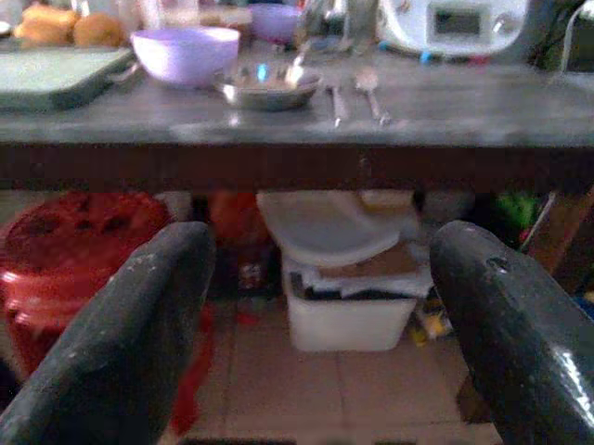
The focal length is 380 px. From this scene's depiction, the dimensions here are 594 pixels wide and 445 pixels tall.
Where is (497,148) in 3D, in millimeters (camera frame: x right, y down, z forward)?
(216, -81, 412)

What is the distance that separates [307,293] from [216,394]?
1.081 feet

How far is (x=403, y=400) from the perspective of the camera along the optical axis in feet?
2.94

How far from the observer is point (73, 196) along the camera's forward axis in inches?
28.16

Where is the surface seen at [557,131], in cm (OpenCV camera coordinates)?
(28.5, -10.2, 41.7)

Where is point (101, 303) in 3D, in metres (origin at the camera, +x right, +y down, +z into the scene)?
(-0.034, 0.014, 0.063)

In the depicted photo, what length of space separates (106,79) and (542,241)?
67.2 cm

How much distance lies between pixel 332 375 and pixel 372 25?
2.873 ft

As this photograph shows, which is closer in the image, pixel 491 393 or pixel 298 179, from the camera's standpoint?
pixel 491 393

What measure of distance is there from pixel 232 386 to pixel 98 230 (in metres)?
0.50

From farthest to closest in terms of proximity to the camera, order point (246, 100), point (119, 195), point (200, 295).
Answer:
point (119, 195) > point (246, 100) > point (200, 295)

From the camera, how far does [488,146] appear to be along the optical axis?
1.345ft

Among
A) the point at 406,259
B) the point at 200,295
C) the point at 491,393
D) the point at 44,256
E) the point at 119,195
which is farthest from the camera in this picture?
the point at 406,259

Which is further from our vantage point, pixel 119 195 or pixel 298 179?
pixel 119 195

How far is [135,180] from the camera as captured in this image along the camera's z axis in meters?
0.40

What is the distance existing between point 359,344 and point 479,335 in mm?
954

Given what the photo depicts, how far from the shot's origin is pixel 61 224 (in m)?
0.66

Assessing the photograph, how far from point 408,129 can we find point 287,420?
724 millimetres

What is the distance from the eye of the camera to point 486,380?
0.07 metres

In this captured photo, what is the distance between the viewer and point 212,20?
0.66 m

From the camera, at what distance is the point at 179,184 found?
1.343 ft

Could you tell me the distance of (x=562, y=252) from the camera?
54.8 cm

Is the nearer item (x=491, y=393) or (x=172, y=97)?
(x=491, y=393)
